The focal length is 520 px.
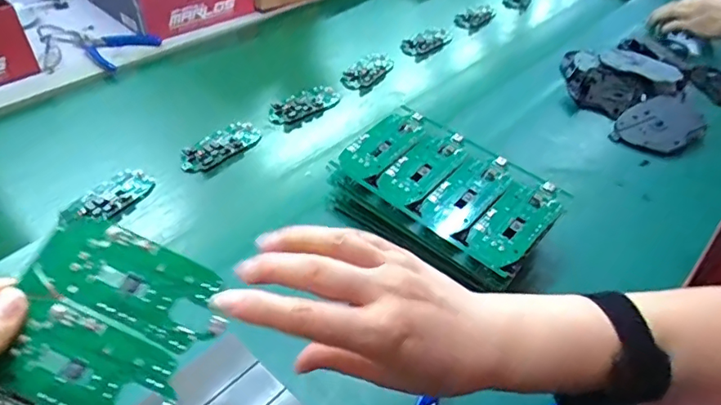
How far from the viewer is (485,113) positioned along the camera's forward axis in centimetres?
67.9

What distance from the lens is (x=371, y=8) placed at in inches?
37.54

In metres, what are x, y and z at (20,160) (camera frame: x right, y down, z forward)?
(-0.459, -0.057, 0.707)

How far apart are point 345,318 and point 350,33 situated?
2.407 feet

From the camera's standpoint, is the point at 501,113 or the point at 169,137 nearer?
the point at 501,113

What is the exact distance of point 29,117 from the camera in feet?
2.285

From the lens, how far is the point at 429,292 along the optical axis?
0.278 m

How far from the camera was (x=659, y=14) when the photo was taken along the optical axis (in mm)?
889

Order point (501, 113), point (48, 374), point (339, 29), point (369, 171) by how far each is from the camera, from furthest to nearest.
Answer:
point (339, 29) > point (501, 113) > point (369, 171) > point (48, 374)

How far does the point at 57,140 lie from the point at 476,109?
0.573 metres

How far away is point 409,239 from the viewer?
46.8cm

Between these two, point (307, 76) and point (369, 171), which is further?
point (307, 76)

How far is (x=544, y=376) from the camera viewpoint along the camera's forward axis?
0.952ft

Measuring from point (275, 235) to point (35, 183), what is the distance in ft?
1.960

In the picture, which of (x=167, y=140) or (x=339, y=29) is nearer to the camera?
(x=167, y=140)

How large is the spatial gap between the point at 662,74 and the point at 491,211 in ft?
1.440

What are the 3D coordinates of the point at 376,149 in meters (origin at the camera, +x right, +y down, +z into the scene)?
(0.015, -0.051, 0.500)

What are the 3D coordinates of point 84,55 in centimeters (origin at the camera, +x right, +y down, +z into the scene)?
(-37.3, -19.8, 70.8)

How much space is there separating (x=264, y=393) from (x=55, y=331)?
0.490ft

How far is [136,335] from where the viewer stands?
271 mm

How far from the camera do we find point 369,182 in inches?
18.80

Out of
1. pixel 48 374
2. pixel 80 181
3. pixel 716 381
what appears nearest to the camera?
pixel 48 374

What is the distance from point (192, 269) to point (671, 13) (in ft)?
2.933
